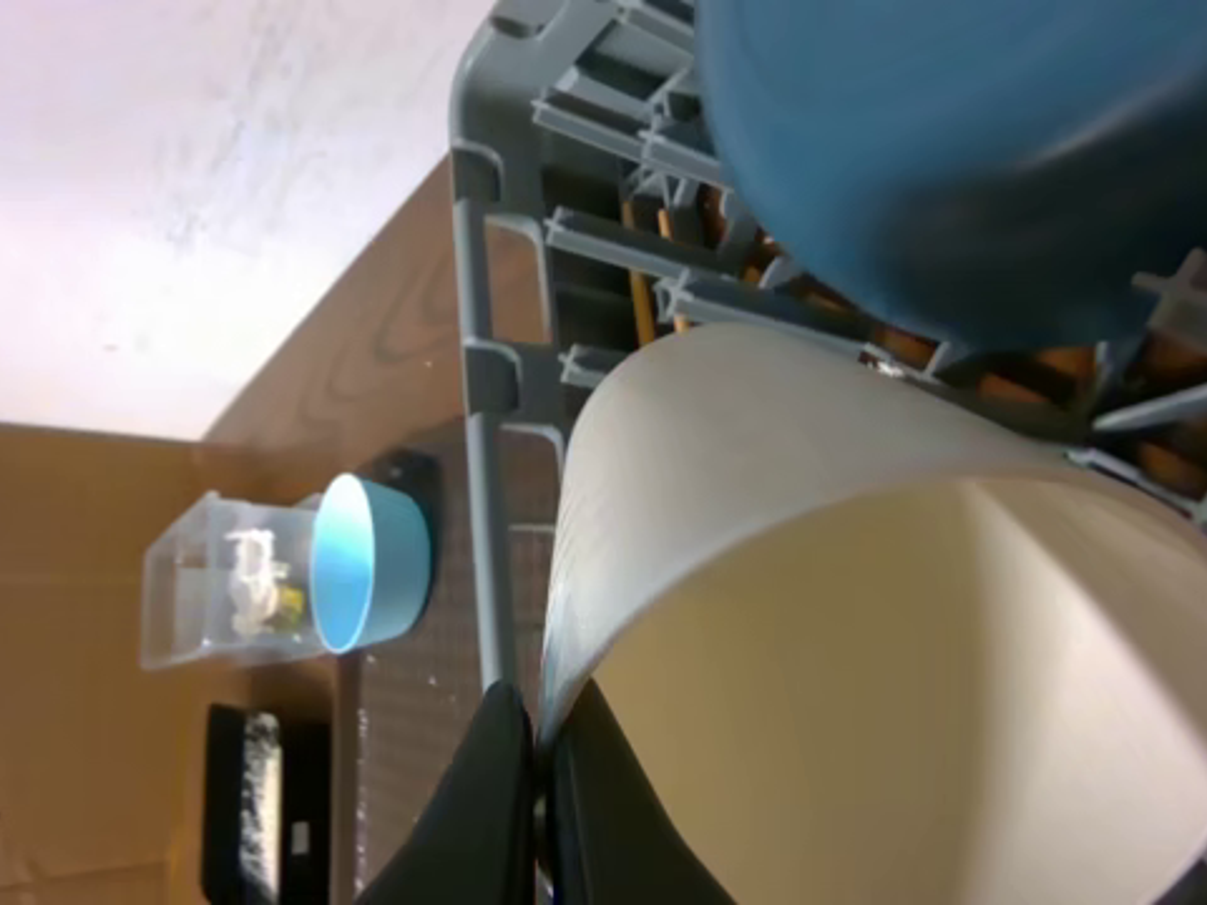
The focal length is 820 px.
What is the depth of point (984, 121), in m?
0.148
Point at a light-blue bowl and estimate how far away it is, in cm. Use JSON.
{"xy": [373, 519], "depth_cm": 52.1}
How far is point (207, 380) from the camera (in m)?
1.015
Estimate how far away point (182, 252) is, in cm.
71.1
